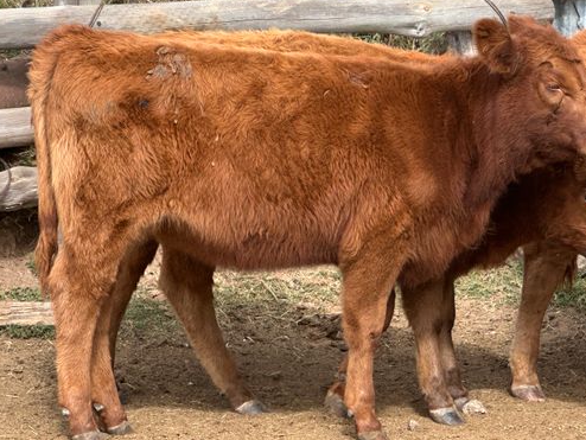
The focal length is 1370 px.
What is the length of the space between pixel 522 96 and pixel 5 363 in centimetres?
334

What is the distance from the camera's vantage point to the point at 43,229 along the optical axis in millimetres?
6849

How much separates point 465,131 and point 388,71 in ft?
1.64

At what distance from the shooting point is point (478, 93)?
276 inches

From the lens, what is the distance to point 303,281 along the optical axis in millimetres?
9569

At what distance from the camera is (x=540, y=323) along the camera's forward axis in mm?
7848

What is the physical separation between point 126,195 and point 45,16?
240cm

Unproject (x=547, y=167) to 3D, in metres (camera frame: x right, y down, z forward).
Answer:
(1.32, -0.27, 7.10)

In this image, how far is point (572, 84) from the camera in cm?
675

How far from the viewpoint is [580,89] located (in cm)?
676

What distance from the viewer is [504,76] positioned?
6.92m

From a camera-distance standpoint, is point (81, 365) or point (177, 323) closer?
point (81, 365)

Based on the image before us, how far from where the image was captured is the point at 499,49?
6.82 metres

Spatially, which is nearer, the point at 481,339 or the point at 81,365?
the point at 81,365

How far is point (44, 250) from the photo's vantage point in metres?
6.82

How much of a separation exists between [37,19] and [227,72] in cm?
222

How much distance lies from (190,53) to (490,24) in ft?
4.94

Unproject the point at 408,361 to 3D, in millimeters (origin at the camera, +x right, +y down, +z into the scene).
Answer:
(719, 878, 8503)

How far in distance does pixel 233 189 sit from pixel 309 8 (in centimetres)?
265

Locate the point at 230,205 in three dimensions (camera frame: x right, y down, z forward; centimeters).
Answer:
(-30, -7, 668)
